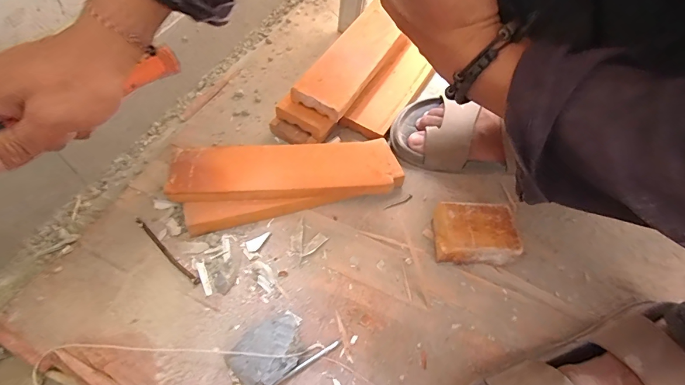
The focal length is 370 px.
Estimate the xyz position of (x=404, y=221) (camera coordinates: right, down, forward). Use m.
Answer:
(0.066, 0.031, 0.389)

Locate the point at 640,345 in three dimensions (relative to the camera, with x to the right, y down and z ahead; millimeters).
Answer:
(216, 111, 265)

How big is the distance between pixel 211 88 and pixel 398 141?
10.21 inches

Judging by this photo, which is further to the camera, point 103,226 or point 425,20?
point 103,226

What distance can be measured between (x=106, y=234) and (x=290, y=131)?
217 mm

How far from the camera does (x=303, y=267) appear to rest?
1.165ft

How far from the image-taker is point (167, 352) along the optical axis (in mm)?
303

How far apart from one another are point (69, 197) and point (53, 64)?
7.67 inches

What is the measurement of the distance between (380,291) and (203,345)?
162 mm

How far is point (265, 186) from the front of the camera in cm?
36.4

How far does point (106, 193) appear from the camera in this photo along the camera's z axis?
1.305 ft

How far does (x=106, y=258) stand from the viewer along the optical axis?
34.6 cm

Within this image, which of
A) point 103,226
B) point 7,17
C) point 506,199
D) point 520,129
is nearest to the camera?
point 520,129

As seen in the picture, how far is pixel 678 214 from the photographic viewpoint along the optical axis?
177 millimetres

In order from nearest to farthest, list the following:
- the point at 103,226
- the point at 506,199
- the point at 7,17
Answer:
the point at 7,17
the point at 103,226
the point at 506,199

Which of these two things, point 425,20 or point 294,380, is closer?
point 425,20

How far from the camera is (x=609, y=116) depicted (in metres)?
0.180

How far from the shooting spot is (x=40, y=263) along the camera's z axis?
34.9 centimetres

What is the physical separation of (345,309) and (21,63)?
298 mm

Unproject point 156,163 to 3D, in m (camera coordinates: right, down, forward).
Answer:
(-0.212, -0.034, 0.415)

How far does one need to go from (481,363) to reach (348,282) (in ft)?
0.439

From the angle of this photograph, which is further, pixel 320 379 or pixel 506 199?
pixel 506 199

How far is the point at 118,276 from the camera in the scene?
13.30 inches
